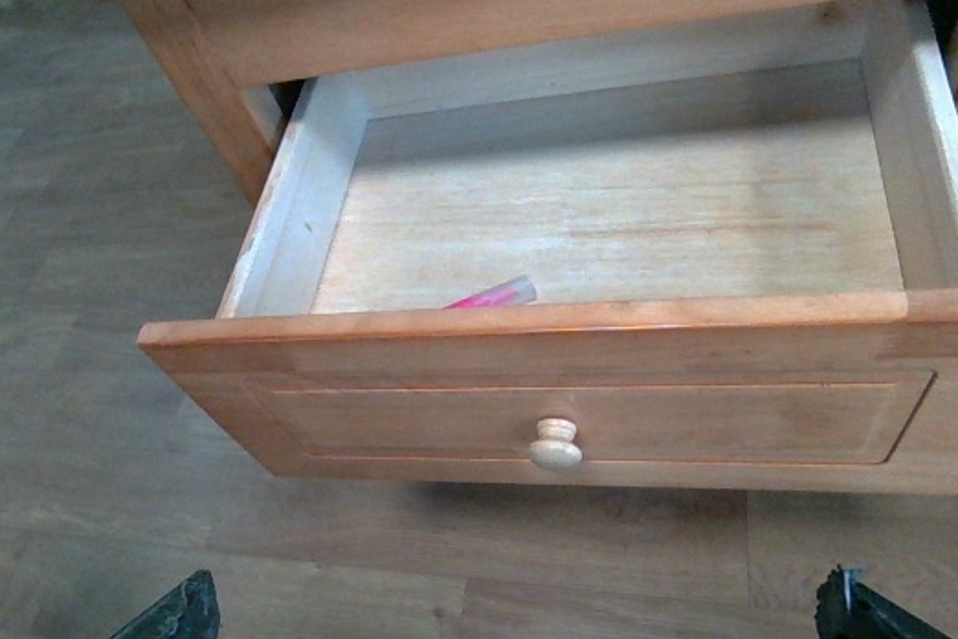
To center on the drawer at x=733, y=204, the arm must translate right.
The fingertips would draw even with the drawer at x=733, y=204 after a forward move of 35.3 centimeters.
For the fingers to line up with the round pale knob, the hand should shift 4.2 centimeters right.
The along-axis distance from the fingertips to the round pale knob works out to 20.7 centimeters.
